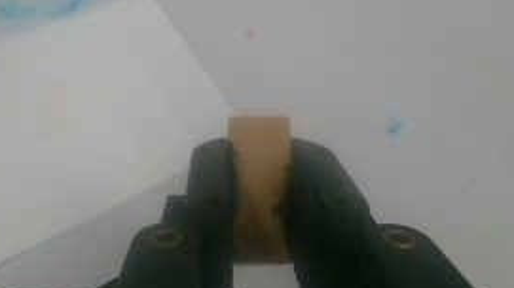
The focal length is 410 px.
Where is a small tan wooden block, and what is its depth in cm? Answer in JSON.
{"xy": [257, 133], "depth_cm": 10.7}
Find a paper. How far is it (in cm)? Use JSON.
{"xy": [12, 139], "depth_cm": 18.7}
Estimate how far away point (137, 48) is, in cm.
21.9
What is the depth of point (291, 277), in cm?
17.7
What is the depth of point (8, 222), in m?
0.171
